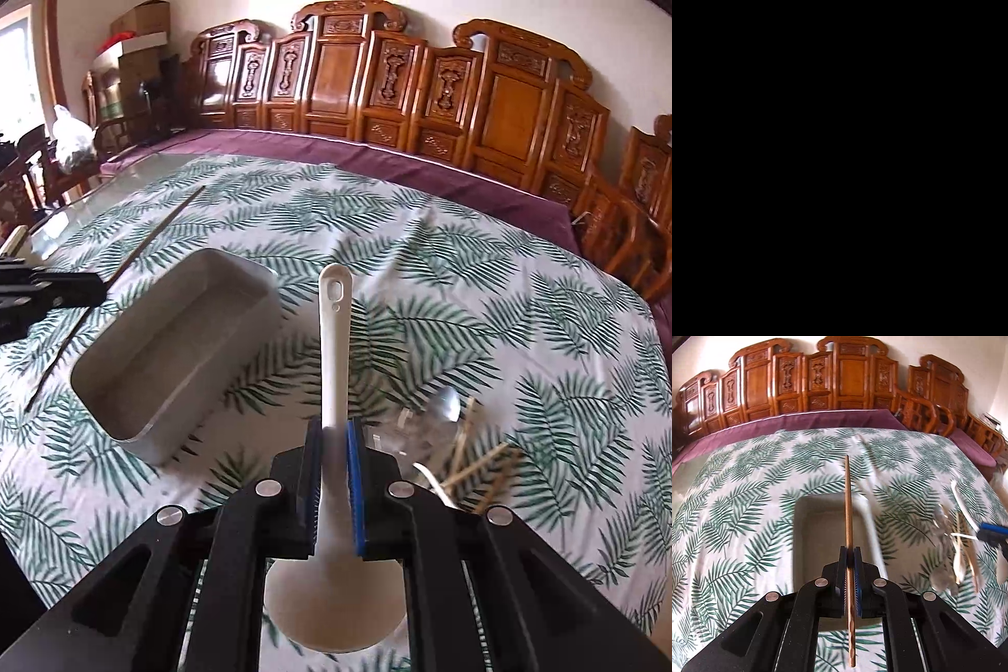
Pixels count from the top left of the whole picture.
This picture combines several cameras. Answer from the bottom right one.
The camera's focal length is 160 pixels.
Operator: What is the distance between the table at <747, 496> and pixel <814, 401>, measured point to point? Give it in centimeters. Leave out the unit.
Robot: 97.8
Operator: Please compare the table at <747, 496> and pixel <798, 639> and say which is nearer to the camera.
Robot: pixel <798, 639>
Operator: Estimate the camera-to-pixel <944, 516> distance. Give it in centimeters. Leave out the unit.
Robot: 31.0
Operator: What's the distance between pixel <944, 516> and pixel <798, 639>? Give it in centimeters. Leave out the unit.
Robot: 37.4
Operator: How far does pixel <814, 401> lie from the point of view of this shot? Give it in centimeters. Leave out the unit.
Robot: 98.2
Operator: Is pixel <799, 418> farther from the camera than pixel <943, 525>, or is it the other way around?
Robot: pixel <799, 418>
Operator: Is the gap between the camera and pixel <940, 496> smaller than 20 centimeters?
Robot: No
